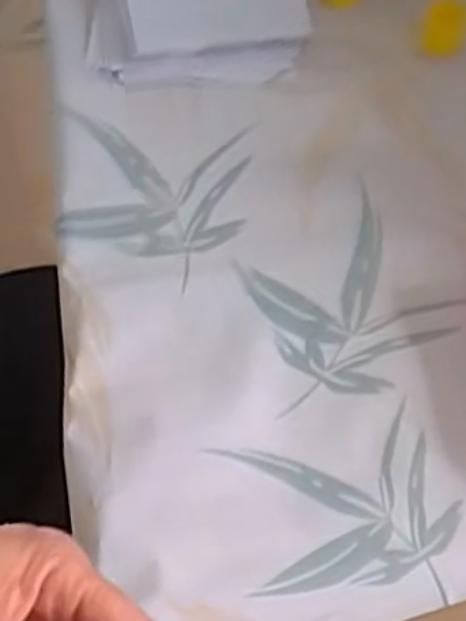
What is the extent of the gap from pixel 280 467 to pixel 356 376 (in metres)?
0.065

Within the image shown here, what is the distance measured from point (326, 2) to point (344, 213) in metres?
0.161

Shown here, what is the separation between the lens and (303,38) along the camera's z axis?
564 millimetres

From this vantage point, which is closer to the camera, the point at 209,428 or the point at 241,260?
the point at 209,428

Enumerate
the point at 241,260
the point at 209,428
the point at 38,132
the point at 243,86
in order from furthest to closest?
the point at 38,132 → the point at 243,86 → the point at 241,260 → the point at 209,428

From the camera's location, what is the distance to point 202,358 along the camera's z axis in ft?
1.555

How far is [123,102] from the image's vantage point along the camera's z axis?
0.554 meters

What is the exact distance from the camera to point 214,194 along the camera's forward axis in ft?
1.726

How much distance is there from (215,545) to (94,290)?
15.7cm

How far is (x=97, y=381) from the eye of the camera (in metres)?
0.465

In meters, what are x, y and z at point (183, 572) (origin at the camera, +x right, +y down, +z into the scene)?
(-0.023, 0.120, 0.408)

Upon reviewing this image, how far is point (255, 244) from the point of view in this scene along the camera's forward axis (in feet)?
1.674

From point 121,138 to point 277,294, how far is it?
13.5 centimetres

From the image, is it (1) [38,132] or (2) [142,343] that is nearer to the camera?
(2) [142,343]

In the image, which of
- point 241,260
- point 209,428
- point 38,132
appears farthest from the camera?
point 38,132

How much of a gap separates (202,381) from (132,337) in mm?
45

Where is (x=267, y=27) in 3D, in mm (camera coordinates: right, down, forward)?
(21, -165, 559)

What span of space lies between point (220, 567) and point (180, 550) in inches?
0.78

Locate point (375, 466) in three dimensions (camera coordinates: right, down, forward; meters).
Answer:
(0.070, 0.077, 0.441)

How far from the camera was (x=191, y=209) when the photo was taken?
1.712ft

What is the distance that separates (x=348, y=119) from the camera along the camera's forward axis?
0.555 meters

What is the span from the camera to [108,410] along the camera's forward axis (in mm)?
457

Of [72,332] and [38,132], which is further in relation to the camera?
[38,132]
